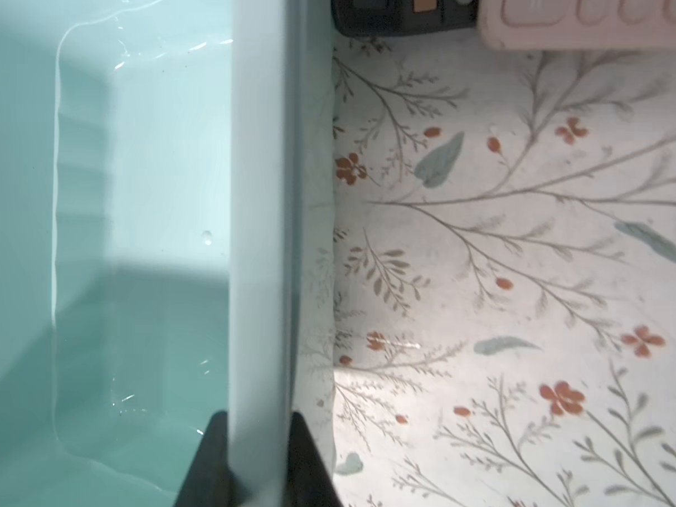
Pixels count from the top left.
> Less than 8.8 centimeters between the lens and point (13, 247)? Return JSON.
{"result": false}
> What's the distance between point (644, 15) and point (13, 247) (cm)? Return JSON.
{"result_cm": 31.9}
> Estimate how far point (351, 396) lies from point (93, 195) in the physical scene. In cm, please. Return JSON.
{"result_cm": 21.6}
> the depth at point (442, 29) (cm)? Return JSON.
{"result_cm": 19.3}
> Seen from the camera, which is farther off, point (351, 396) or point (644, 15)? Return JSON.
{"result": "point (351, 396)"}
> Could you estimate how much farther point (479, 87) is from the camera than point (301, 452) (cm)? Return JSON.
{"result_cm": 13.8}
